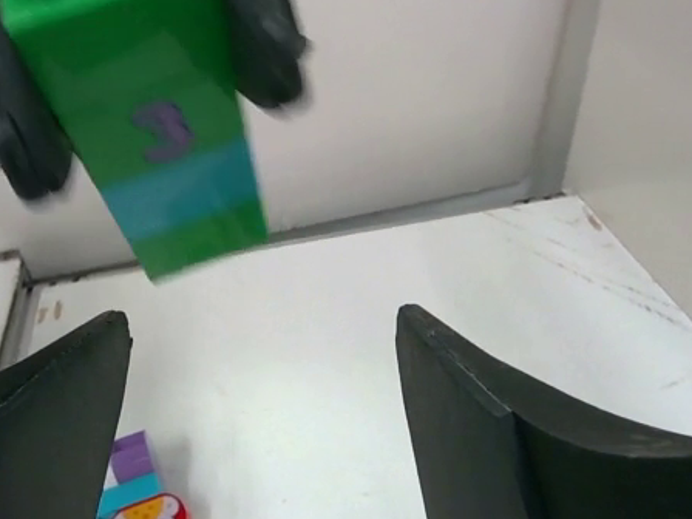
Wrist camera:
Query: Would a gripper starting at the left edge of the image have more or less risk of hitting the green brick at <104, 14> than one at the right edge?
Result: More
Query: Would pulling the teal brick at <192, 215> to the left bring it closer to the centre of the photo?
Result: No
